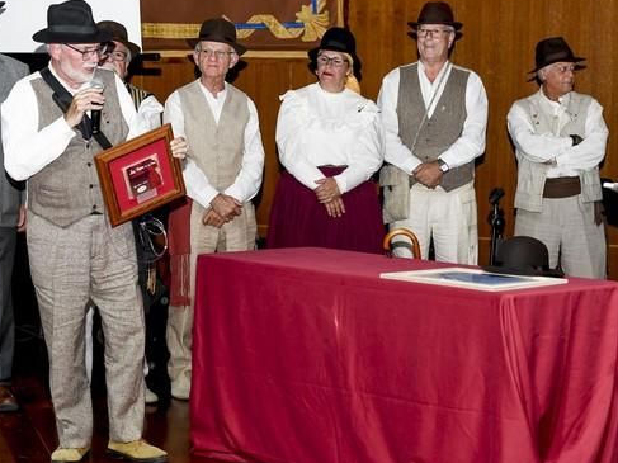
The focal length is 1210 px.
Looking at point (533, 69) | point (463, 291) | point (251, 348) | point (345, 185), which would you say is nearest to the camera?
point (463, 291)

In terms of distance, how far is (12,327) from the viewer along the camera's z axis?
5.59 m

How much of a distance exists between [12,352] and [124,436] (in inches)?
49.6

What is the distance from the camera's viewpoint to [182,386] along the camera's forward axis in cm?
559

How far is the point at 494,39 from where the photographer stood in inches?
275

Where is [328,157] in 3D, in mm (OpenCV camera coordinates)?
(89, -345, 5692)

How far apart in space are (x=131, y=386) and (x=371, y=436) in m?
1.00

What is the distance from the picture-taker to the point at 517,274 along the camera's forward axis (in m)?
3.93

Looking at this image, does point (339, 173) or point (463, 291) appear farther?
point (339, 173)

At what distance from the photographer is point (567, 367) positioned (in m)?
3.70

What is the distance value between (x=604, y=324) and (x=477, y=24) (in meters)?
3.58

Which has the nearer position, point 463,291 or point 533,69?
point 463,291

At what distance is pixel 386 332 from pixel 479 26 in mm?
3525

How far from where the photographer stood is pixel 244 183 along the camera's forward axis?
5598 mm

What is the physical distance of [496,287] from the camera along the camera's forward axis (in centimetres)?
365

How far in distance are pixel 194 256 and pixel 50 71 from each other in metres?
1.46

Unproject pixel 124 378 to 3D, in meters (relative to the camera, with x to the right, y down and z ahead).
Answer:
(-0.67, 0.54, 4.46)

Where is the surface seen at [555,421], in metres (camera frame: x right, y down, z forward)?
(0.76, 0.59, 3.71)

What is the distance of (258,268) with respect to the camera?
4.36 m

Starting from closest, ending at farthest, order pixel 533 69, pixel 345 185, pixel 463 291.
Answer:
pixel 463 291, pixel 345 185, pixel 533 69

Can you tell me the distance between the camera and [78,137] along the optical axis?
4.29 metres

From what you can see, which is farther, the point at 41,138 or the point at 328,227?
the point at 328,227

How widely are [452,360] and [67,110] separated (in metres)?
1.56
